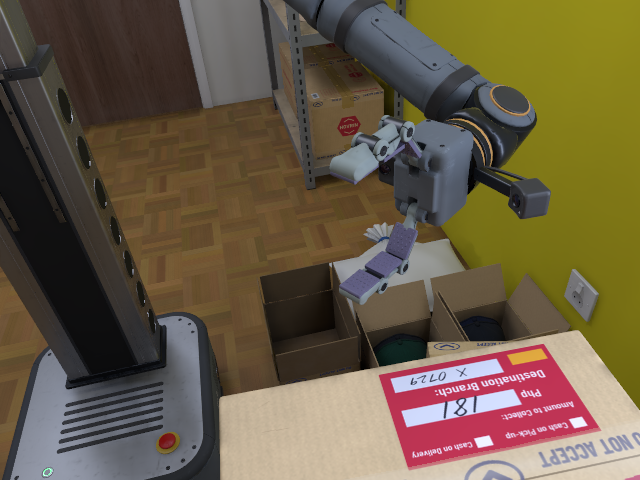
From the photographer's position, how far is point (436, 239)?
1.858m

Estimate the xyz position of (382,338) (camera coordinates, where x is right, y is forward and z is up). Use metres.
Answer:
(0.169, 1.393, -0.266)

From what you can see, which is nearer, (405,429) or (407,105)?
(405,429)

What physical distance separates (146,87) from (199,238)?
1.268 m

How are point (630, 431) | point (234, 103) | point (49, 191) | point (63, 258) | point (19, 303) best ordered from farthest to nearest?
point (234, 103), point (19, 303), point (63, 258), point (49, 191), point (630, 431)

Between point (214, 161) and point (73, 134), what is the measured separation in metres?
1.581

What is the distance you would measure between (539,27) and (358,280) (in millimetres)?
945

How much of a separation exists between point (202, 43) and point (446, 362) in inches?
105.74

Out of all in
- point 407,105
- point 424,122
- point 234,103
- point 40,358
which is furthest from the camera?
point 234,103

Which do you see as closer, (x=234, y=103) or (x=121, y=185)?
(x=121, y=185)

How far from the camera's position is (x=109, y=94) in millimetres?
2785

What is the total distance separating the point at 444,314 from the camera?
1.288 m

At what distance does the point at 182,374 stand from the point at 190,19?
2.086 metres

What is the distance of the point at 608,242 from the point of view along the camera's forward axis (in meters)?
1.034

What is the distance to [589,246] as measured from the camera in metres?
1.094

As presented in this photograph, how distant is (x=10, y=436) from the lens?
135.5 centimetres

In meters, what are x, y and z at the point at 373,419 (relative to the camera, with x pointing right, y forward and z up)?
(0.039, 0.378, -0.131)

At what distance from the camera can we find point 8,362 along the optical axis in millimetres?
1556

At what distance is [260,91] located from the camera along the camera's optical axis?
9.713 ft

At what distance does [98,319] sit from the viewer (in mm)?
1067

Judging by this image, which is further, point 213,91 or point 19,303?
point 213,91

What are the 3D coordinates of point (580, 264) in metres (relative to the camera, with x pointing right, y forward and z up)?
(0.573, 1.137, -0.054)

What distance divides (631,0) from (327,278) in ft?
2.995
